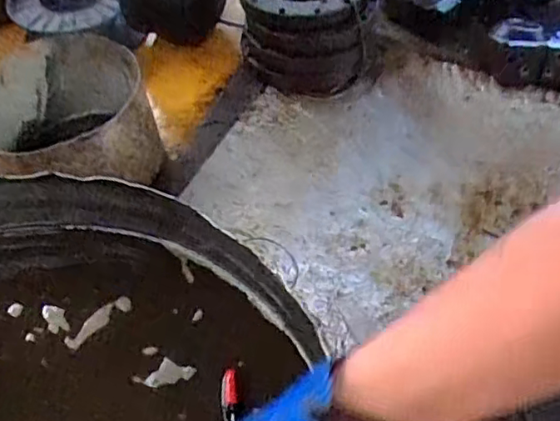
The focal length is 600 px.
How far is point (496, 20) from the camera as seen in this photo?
4.252 feet

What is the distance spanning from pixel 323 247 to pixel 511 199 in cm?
38.0

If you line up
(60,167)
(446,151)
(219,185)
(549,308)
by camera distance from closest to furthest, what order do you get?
(549,308) < (60,167) < (219,185) < (446,151)

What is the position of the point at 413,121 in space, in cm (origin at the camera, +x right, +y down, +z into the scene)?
(26.4, -17.7, 117.0)

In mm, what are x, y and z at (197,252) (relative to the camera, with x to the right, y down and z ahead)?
(-81, 41, 595)

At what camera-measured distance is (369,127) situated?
3.781 ft

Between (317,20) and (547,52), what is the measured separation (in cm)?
47.5

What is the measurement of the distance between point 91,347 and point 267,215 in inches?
20.61

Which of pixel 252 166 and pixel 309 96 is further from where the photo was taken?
pixel 309 96

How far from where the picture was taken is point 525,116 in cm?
118.0

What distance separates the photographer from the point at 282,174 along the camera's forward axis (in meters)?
1.09

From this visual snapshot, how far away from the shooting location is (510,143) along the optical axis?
116.1cm

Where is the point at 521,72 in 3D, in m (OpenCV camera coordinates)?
(0.495, -0.282, 1.196)

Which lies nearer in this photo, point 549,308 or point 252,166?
point 549,308

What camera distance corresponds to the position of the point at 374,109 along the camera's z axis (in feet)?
3.87

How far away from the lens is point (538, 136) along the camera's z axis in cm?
115.1

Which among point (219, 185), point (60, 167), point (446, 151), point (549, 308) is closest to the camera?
point (549, 308)

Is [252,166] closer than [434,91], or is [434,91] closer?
[252,166]

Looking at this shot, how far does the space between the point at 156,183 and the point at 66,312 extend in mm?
486

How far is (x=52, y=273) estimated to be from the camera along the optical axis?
0.69 metres

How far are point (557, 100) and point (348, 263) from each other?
591 millimetres

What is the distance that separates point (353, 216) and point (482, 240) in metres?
0.23

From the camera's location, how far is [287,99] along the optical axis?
121.8 cm
